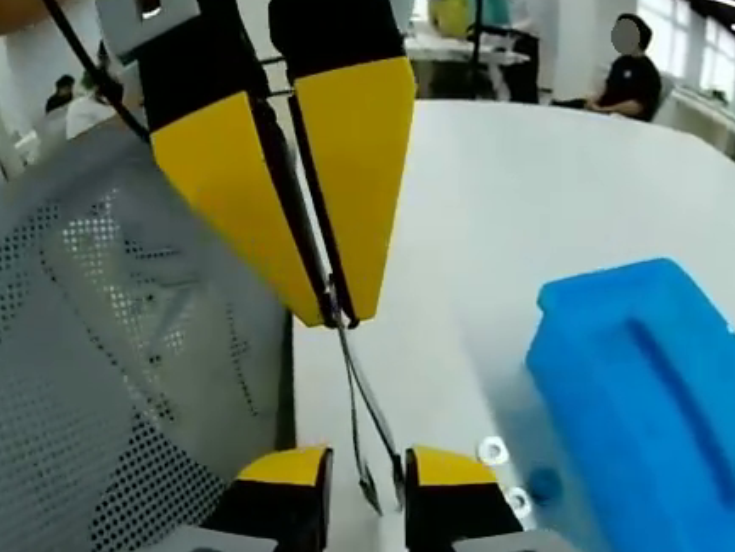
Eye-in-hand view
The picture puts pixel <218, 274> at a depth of 201 millimeters.
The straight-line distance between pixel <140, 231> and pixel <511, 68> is 2523 millimeters.
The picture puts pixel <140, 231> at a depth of 158 millimeters.
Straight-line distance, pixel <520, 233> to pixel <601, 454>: 205 millimeters.
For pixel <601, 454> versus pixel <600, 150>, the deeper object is pixel <600, 150>.
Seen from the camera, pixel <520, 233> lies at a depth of 285 millimeters.
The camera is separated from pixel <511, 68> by 1977 millimeters.
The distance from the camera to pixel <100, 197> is 137 millimeters.
